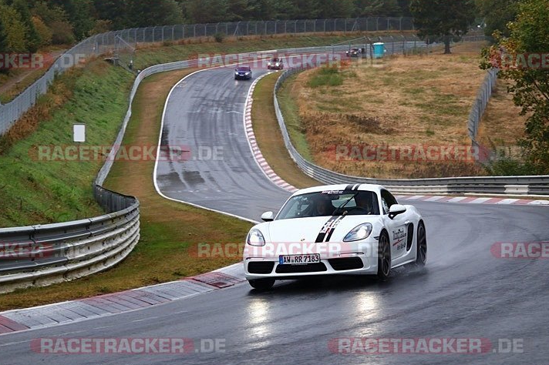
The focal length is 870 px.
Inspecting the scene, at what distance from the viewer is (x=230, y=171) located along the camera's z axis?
158 feet

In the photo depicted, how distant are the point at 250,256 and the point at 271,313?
7.40ft

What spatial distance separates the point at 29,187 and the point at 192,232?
4.66 m

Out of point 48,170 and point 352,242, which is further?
point 48,170

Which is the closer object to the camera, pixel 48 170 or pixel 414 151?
pixel 48 170

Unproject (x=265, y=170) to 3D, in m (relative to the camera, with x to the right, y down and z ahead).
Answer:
(-0.49, -0.66, 48.13)

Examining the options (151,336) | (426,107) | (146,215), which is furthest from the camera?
(426,107)

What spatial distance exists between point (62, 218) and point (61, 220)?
274mm

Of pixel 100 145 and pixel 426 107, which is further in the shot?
pixel 426 107

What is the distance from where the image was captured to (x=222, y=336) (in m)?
8.45

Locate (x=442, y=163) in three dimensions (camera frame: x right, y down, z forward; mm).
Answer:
(9610, -1077, 49297)

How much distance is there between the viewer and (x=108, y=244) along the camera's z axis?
52.7 ft

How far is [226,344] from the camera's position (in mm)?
8011

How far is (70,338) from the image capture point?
8.76 m

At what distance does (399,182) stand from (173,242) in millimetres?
21476

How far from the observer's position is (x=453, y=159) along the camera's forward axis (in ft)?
163

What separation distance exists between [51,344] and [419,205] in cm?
2371

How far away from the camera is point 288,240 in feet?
38.8

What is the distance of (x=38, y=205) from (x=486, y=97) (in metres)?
51.4

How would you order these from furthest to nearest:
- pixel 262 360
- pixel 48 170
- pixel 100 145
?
pixel 100 145 → pixel 48 170 → pixel 262 360

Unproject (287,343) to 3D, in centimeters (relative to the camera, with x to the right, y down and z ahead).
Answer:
(12, 147, 793)

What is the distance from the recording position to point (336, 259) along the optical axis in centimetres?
1152

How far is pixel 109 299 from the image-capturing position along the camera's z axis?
11753 mm
